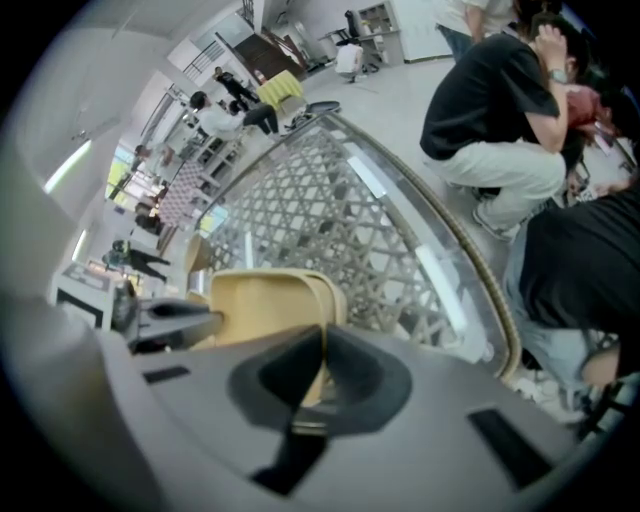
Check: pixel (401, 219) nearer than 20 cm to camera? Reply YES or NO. YES
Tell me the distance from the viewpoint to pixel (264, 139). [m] around 2.057 m
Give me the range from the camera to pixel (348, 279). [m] around 0.183 m
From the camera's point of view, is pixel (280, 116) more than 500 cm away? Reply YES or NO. NO
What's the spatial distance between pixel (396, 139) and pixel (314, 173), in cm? around 120.7 cm
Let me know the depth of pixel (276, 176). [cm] around 32.9 cm
